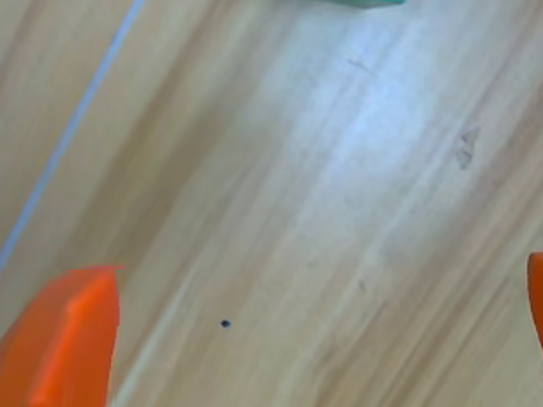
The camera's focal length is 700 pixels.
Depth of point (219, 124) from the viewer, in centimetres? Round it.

27 cm

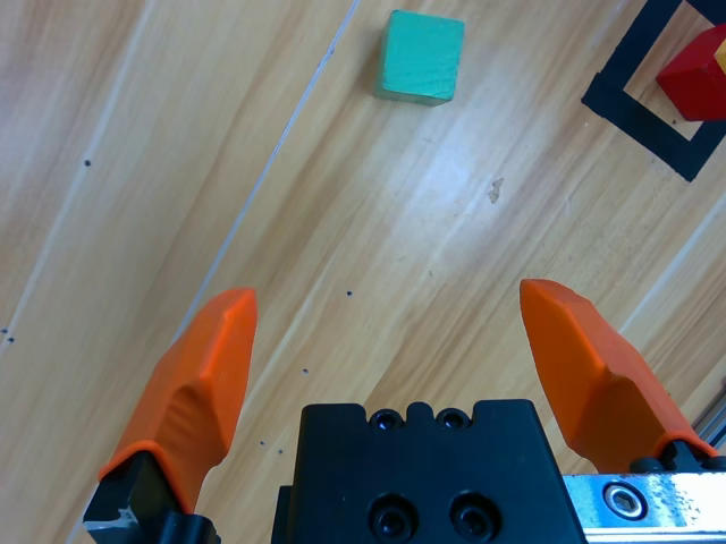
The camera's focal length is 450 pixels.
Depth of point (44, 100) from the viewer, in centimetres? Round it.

27 cm

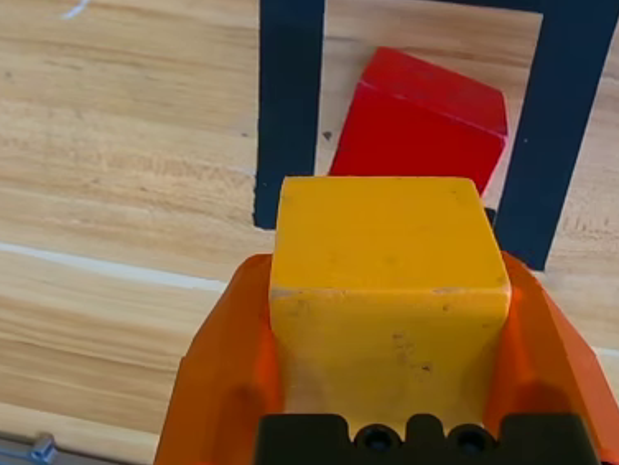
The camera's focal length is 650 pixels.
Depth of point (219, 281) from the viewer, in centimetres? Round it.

25 cm

